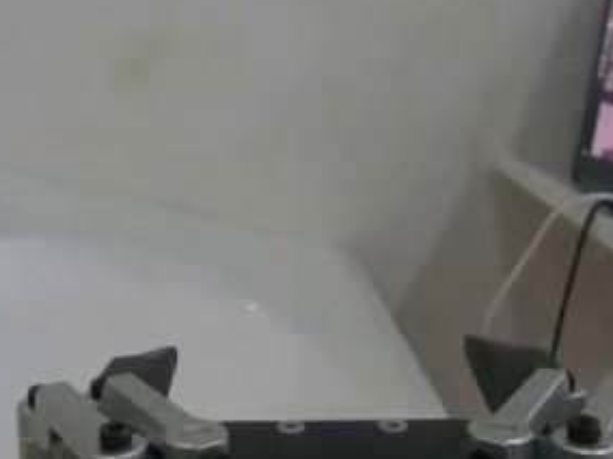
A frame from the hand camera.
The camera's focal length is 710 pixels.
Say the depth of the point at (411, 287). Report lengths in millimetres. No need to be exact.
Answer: The z-distance from the camera to the point at (411, 287) is 850 millimetres.
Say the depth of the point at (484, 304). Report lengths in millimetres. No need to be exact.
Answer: The z-distance from the camera to the point at (484, 304) is 881 millimetres.
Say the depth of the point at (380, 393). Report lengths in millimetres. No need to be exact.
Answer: The z-distance from the camera to the point at (380, 393) is 534 millimetres.
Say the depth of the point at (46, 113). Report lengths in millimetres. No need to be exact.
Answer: The z-distance from the camera to the point at (46, 113) is 701 millimetres.
